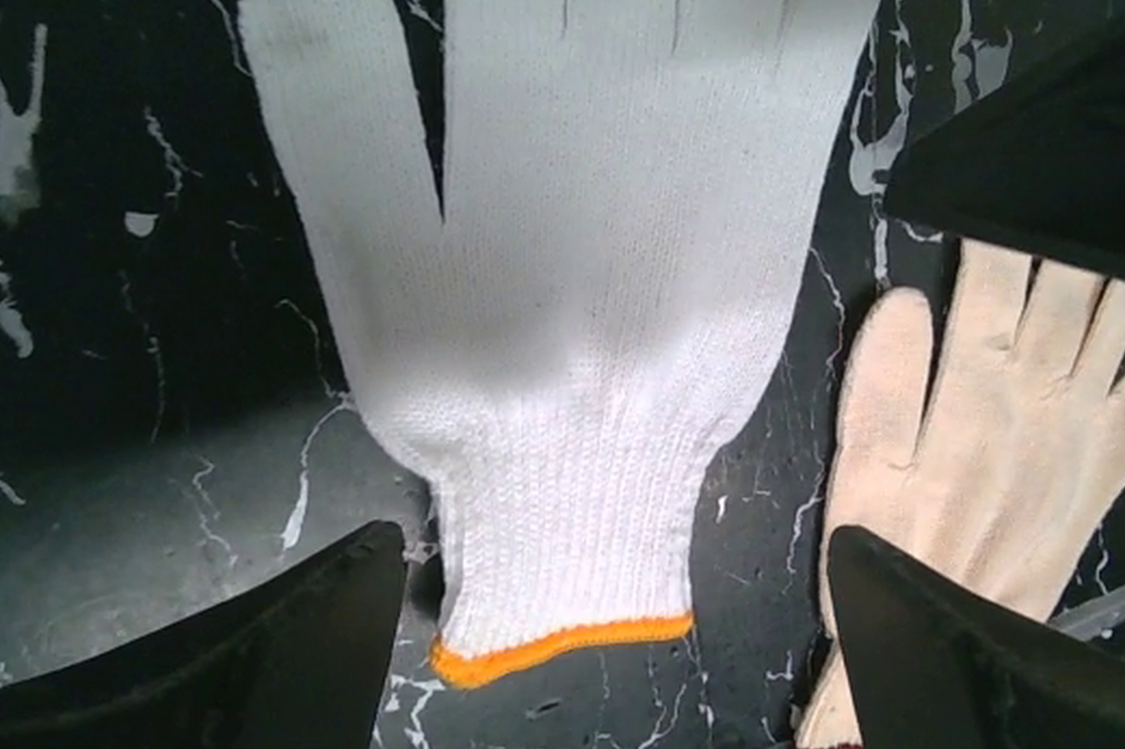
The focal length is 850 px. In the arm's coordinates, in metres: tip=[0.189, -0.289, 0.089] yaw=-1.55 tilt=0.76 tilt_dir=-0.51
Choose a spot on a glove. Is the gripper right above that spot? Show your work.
Glove: pixel (557, 343)
Spot straight below the gripper: (497, 454)
Gap right in the picture ≈ 0.017 m
Gap up in the picture ≈ 0.027 m
Picture right, in the arm's axes = (cos(yaw), sin(yaw)) = (cos(-1.55), sin(-1.55)) = (0.021, -1.000)
Picture up, in the arm's axes = (-sin(yaw), cos(yaw)) = (1.000, 0.021)
Move = gap right × picture right + gap up × picture up = 0.017 × (0.021, -1.000) + 0.027 × (1.000, 0.021) = (0.027, -0.016) m
Target = tip + move = (0.189, -0.289) + (0.027, -0.016) = (0.216, -0.305) m
Length of the move = √(0.027² + (-0.016)²) = 0.031 m
Lined up (within 0.02 m)? 0.031 ≥ 0.02, so no
